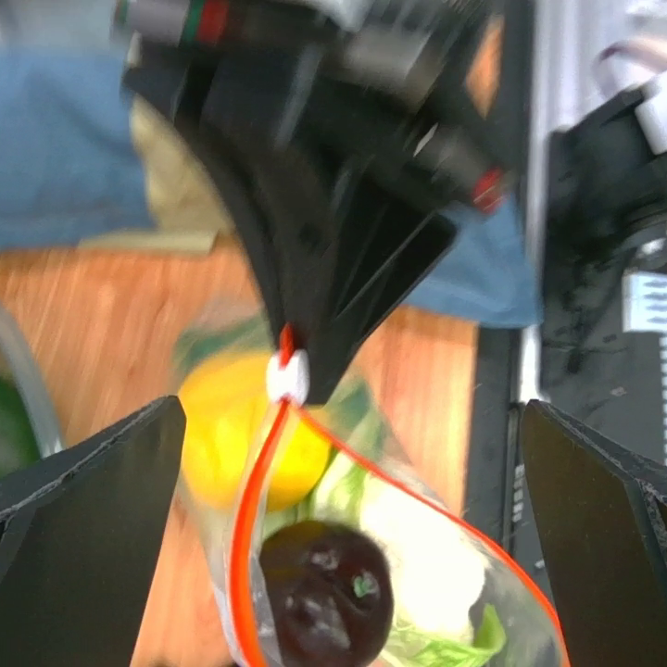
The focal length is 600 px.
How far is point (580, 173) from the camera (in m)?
0.42
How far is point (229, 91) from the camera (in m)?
0.12
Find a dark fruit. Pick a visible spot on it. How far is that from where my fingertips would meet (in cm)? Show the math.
Where the fingertips would meet: at (352, 415), depth ≈ 14.9 cm
Dark fruit: at (324, 566), depth ≈ 24.6 cm
Ahead = object depth − fingertip depth = 24.6 − 14.9 = 9.7 cm
Right of the fingertips ≈ -1.2 cm
Down from the fingertips ≈ 7.4 cm
Distance = √(ahead² + right² + down²) = √(9.7² + (-1.2)² + 7.4²) = 12.3 cm
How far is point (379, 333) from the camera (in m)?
0.48
